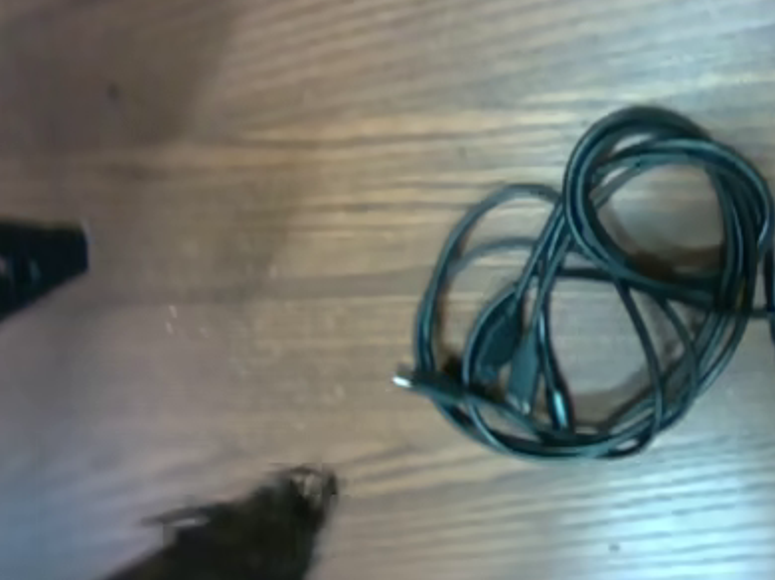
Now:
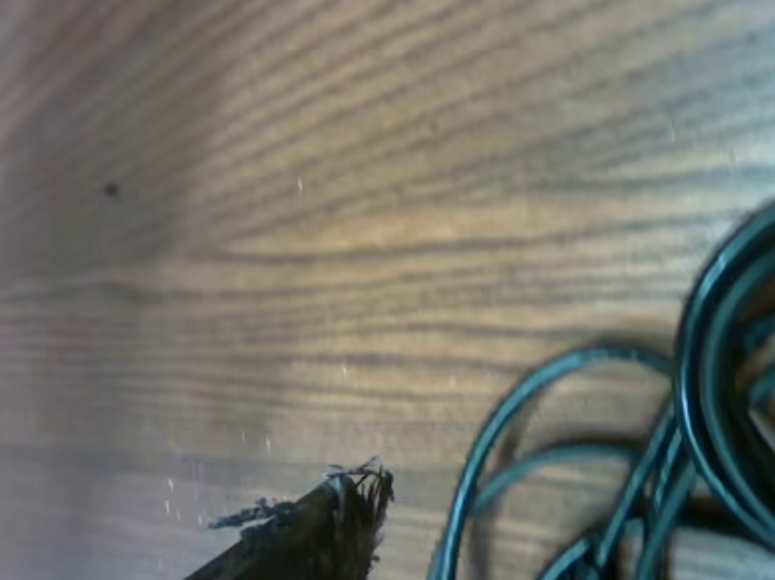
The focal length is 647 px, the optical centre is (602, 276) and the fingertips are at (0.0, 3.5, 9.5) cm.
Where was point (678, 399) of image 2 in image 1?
[565, 202]
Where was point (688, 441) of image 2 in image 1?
[567, 223]
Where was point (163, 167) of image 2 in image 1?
[173, 76]
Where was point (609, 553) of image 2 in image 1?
[520, 295]
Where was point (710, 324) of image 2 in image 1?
[577, 170]
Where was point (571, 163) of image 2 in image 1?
[498, 93]
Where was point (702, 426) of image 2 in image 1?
[575, 213]
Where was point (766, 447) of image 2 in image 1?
[602, 228]
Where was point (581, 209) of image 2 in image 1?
[504, 118]
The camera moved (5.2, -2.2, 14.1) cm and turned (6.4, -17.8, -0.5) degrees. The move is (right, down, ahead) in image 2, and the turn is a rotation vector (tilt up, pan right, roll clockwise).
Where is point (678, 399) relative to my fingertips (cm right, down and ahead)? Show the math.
Same point in image 1: (565, 202)
Lens distortion: small
Corrected for the turn = (565, 202) rotated by (-6.4, 17.8, 0.5) degrees = (770, 275)
Shift in y = 275 − 399 = -124 px
Pixels from centre = 275 − 276 = -1 px
Depth = (focal length × move down − pixels from centre × move ahead) ÷ shift = (647 × (-2.2) − (-1) × 14.1) ÷ (-124) = (-1423.4 − (-14.1)) ÷ (-124) = -1409.3 ÷ (-124) = 11.4 cm
Right of the camera = (x − centre x) × depth ÷ focal length = (678 − 602) × 11.4 ÷ 647 = 1.3 cm
Down from the camera = (y − centre y) × depth ÷ focal length = (399 − 276) × 11.4 ÷ 647 = 2.2 cm
From the fingertips = (right, down, depth) − fingertips = (1.3, 2.2, 11.4) − (0.0, 3.5, 9.5) = (1.3, -1.3, 1.9) cm
Between the fingers? no
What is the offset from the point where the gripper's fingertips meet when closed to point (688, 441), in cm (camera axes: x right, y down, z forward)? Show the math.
Same point in image 1: (567, 223)
Lens distortion: small
Corrected for the turn = (567, 223) rotated by (-6.4, 17.8, 0.5) degrees = (772, 296)
Shift in y = 296 − 441 = -145 px
Pixels from centre = 296 − 276 = 20 px
Depth = (focal length × move down − pixels from centre × move ahead) ÷ shift = (647 × (-2.2) − 20 × 14.1) ÷ (-145) = (-1423.4 − 282) ÷ (-145) = -1705.4 ÷ (-145) = 11.8 cm
Right of the camera = (x − centre x) × depth ÷ focal length = (688 − 602) × 11.8 ÷ 647 = 1.6 cm
Down from the camera = (y − centre y) × depth ÷ focal length = (441 − 276) × 11.8 ÷ 647 = 3.0 cm
From the fingertips = (right, down, depth) − fingertips = (1.6, 3.0, 11.8) − (0.0, 3.5, 9.5) = (1.6, -0.5, 2.3) cm
Between the fingers? no
